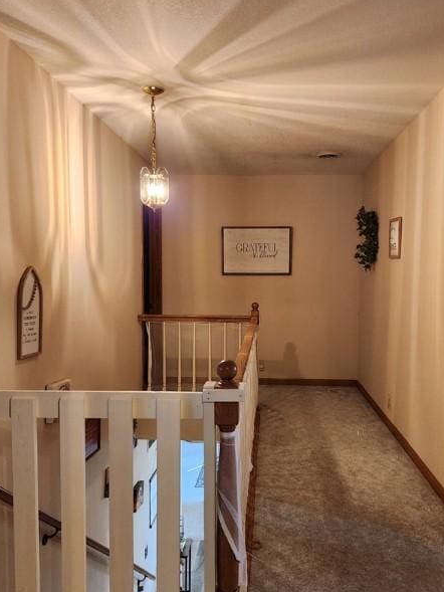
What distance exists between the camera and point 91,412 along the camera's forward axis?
1537mm

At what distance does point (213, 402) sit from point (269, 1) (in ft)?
5.40

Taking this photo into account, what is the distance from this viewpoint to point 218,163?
15.6 feet

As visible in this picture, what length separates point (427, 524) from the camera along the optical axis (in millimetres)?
2351

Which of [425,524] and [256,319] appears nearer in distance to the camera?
[425,524]

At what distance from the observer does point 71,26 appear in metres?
2.09

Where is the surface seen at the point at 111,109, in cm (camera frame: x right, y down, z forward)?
(-80, -135, 322)

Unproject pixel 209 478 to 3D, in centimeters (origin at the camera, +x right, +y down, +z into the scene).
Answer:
(-4, 63, 152)

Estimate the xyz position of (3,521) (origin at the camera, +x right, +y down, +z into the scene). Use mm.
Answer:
(-1083, 1119, 2240)

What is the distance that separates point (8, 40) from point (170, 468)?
2.19 metres

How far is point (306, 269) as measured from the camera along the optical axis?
525 centimetres

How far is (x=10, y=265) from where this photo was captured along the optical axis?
91.5 inches

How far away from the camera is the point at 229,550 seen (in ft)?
5.04

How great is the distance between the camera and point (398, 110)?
3047 millimetres

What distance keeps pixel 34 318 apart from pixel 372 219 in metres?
3.32

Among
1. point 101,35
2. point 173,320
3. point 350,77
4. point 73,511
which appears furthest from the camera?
point 173,320

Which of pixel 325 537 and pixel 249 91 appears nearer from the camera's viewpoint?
pixel 325 537

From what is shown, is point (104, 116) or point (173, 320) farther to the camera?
point (173, 320)

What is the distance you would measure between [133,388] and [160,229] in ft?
6.53

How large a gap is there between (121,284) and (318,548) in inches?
105

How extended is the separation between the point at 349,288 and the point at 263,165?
5.83 feet

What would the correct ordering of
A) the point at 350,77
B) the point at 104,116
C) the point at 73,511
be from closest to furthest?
1. the point at 73,511
2. the point at 350,77
3. the point at 104,116

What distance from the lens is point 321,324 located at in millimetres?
5273
